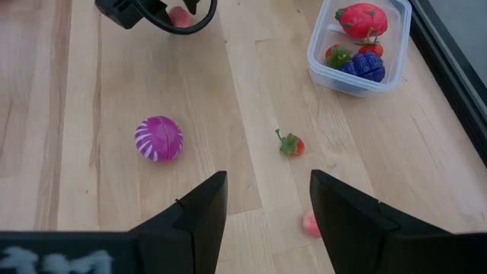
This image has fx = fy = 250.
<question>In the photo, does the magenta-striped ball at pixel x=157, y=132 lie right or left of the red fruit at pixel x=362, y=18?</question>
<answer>left</answer>
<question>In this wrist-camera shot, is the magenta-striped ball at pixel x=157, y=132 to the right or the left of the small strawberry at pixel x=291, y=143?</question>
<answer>left</answer>
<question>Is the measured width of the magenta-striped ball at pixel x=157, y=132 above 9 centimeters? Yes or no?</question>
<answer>no</answer>
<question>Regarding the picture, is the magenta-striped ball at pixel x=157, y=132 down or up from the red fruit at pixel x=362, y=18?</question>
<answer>down</answer>
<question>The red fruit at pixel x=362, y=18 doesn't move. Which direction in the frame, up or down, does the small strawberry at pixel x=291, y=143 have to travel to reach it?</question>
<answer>up</answer>
